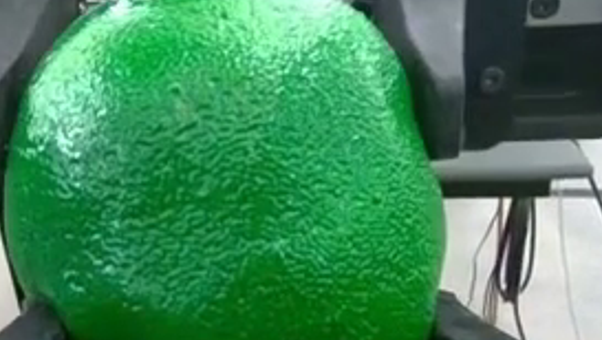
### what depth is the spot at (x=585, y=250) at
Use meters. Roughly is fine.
2.83 m

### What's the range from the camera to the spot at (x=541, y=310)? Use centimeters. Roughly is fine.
248 cm

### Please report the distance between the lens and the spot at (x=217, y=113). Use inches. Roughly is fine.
3 in

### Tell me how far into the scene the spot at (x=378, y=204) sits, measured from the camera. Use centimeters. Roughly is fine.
9 cm

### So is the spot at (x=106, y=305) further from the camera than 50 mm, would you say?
Yep

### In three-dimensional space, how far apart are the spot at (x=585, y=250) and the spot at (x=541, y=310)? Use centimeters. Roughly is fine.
45 cm

